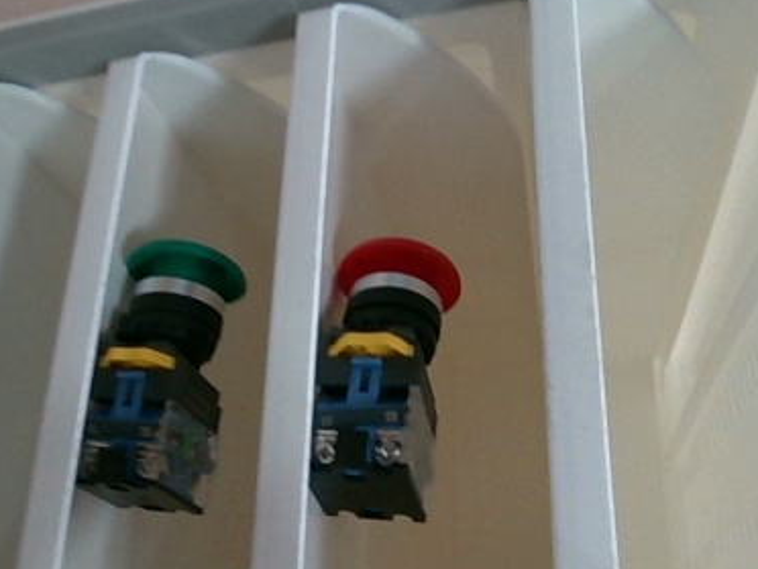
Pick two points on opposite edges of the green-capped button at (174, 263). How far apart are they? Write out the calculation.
Actual size ≈ 3.5 cm
Endpoints: (130, 253), (245, 280)
Apparent size = sqrt((245 - 130)^2 + (280 - 253)^2) = 118 px
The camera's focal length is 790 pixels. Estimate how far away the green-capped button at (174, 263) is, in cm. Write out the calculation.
Distance = focal length * actual size / apparent size = 790 * 3.5 / 118 = 23.4 cm
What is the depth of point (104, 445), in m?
0.21
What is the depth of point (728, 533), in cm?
34.4
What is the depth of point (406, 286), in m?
0.22
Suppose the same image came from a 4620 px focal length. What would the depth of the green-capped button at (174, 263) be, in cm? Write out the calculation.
Distance = focal length * actual size / apparent size = 4620 * 3.5 / 118 = 137.0 cm
